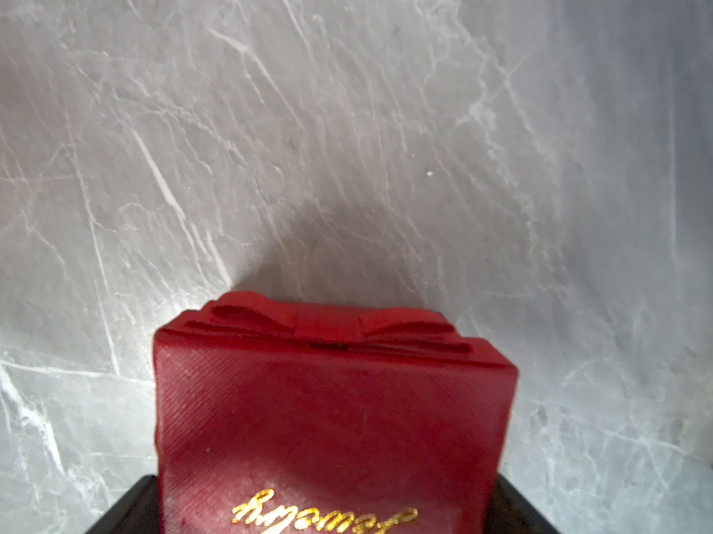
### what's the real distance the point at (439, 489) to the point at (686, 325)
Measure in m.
approx. 0.119 meters

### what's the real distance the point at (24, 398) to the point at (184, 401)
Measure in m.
approx. 0.118 meters

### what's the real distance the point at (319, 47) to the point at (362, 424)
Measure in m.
approx. 0.109 meters

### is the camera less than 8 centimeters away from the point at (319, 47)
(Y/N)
N

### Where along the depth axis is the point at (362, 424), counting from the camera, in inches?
approx. 3.2 inches

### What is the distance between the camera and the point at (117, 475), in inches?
approx. 5.7 inches

